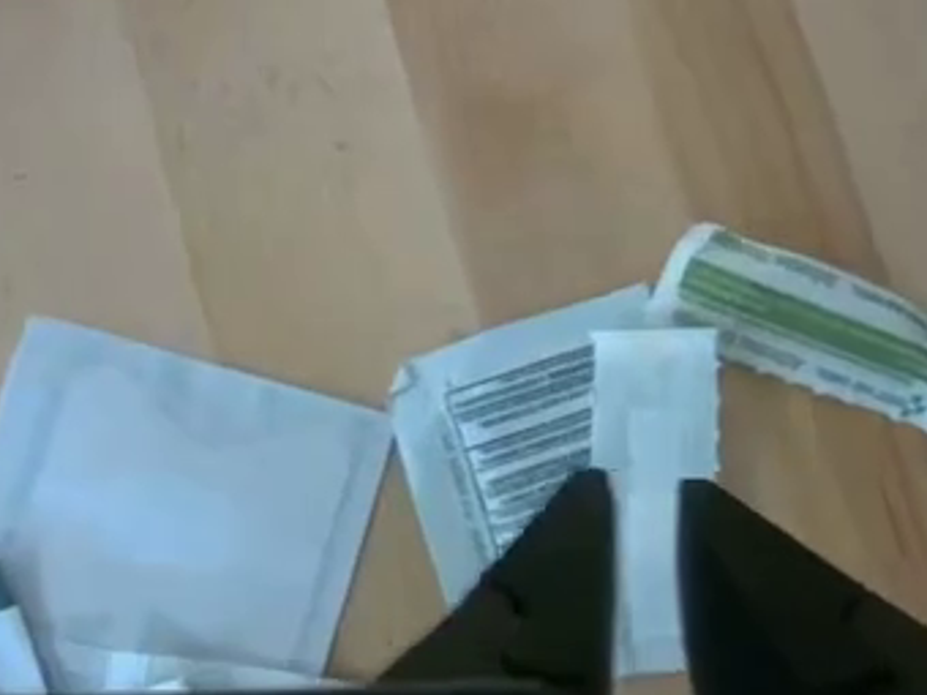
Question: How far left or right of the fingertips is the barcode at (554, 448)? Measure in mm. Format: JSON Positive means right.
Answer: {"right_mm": -14}

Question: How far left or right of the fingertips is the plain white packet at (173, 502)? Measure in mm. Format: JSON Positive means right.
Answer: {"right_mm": -79}

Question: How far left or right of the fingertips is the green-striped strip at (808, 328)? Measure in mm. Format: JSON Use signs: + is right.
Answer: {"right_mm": 34}

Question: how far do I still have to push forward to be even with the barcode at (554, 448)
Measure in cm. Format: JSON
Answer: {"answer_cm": 4.8}

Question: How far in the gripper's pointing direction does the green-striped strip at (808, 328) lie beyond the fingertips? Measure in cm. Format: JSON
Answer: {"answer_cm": 6.2}

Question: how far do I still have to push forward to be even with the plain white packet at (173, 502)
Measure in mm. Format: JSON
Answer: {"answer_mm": 37}

